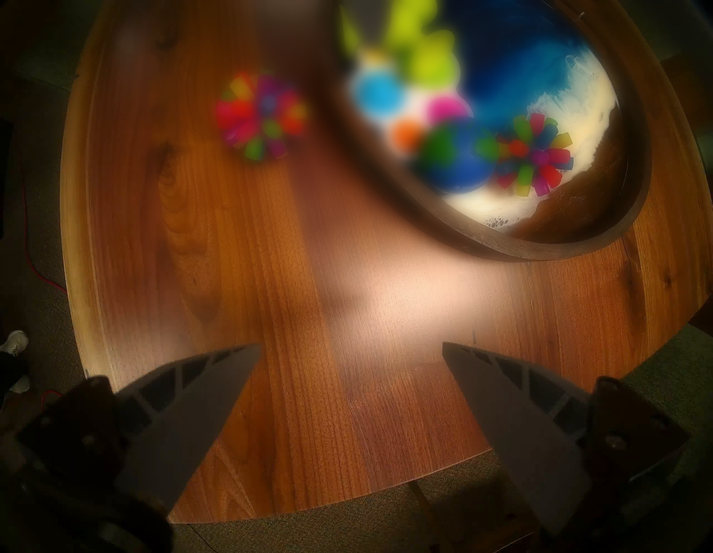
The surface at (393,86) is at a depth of 0.24 m.
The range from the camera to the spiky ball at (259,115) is 0.20 m.
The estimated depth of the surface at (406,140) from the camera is 0.24 m.
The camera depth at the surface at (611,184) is 0.27 m.
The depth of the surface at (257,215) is 0.25 m.
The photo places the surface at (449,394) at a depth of 0.26 m.
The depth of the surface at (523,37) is 0.27 m.
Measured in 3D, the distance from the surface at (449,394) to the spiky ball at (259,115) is 0.31 m.
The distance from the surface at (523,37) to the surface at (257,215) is 0.39 m.
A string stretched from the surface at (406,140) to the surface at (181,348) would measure 0.29 m.
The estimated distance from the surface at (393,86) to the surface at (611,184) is 0.29 m.
